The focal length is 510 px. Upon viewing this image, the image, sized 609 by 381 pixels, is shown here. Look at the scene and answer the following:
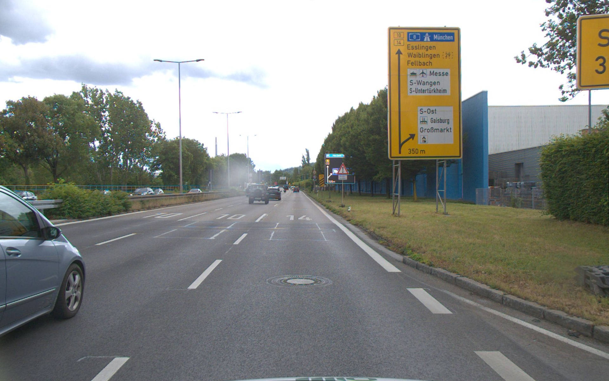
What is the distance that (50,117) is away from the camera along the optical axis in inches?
2667

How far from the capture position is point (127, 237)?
14.7 meters

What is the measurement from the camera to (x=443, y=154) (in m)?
22.5

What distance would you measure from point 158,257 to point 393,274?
500 centimetres

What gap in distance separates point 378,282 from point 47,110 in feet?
212

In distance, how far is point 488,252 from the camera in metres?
9.76

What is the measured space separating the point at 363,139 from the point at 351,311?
40010mm

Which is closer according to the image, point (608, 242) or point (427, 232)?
point (608, 242)

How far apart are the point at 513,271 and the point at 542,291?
4.17ft

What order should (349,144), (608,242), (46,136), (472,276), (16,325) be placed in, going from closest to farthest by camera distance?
1. (16,325)
2. (472,276)
3. (608,242)
4. (349,144)
5. (46,136)

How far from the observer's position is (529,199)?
32176 mm

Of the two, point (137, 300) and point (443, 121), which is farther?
point (443, 121)

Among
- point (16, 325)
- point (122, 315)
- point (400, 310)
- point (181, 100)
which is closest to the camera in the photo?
point (16, 325)

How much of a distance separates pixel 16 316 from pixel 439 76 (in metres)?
20.5

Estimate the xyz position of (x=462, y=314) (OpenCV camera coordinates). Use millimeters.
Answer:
(1893, 1493, 6335)

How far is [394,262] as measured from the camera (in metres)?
10.5

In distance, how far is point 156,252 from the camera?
11523mm

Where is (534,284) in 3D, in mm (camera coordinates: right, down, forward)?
(3100, 1275, 7062)

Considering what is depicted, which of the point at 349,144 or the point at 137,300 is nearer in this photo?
the point at 137,300

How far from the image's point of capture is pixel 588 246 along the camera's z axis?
1068 centimetres

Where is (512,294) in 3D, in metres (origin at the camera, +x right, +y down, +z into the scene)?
(2.69, 1.35, 6.79)

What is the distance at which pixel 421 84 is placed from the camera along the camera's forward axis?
22482mm

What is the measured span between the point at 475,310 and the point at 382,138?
119 feet
